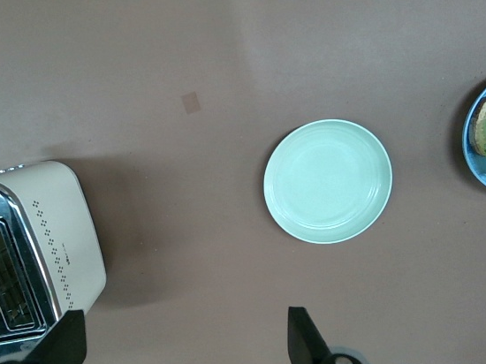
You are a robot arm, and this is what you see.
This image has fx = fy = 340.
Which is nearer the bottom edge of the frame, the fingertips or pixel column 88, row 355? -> Pixel column 88, row 355.
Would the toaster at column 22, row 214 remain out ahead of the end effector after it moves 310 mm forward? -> No.
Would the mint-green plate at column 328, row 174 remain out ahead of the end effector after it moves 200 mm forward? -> Yes.
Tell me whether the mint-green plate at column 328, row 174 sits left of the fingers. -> No.
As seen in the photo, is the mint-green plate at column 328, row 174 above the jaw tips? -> Yes.
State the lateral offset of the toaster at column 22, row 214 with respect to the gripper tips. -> Left: 21.2 cm.
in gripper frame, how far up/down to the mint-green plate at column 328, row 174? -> Up: 4.8 cm.
